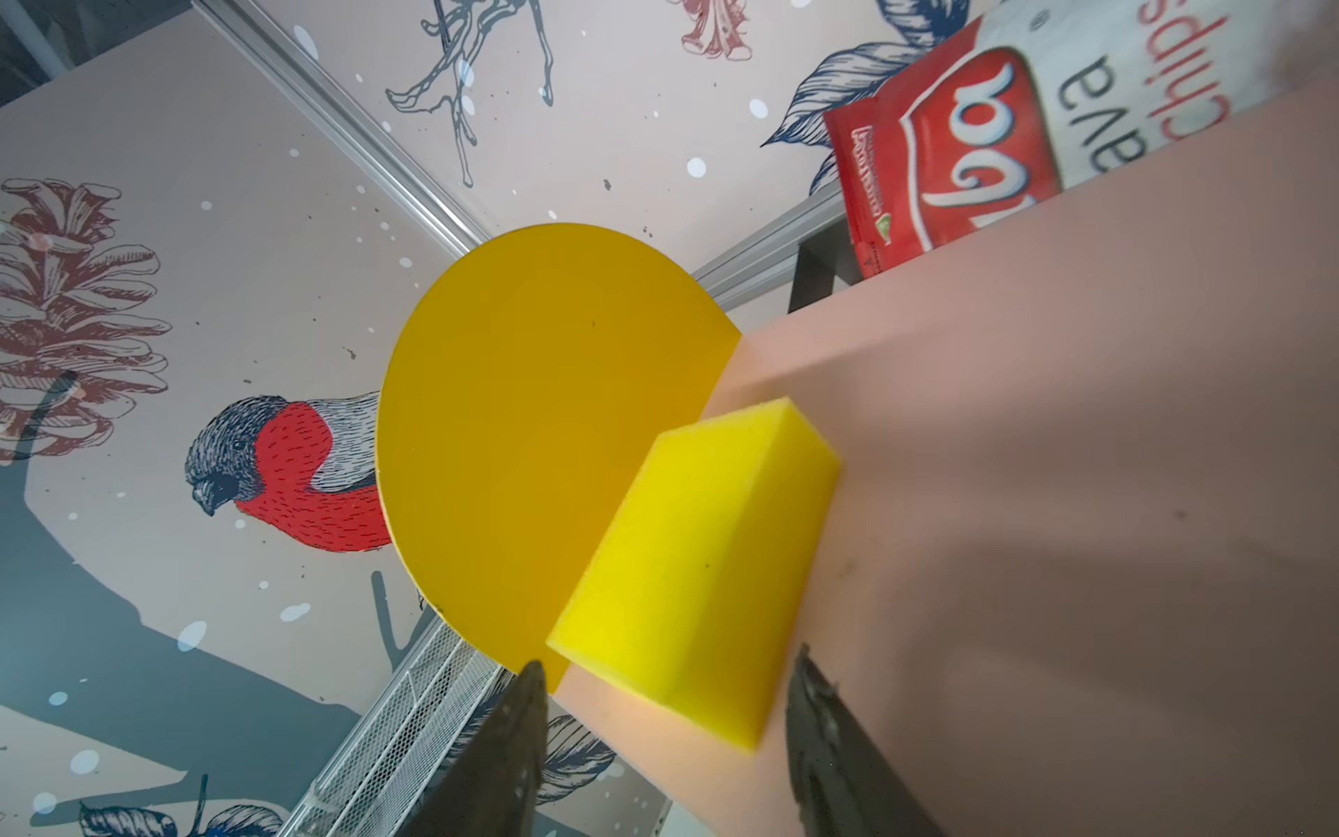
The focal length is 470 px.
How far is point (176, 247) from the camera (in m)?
0.46
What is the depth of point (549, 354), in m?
0.21
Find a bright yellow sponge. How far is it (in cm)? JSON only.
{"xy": [676, 620], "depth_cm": 11.6}
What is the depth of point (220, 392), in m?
0.47
